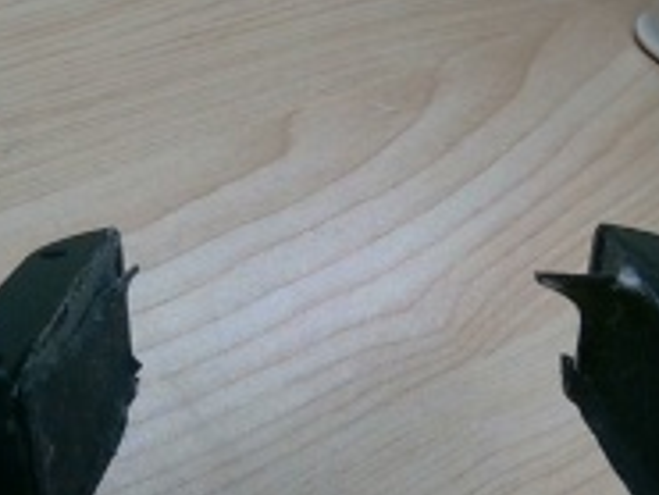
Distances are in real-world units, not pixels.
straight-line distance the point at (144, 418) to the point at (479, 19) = 0.17 metres
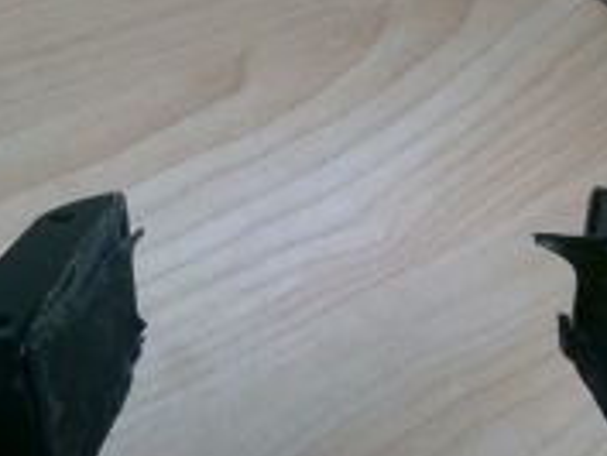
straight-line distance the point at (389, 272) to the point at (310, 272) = 0.02 metres
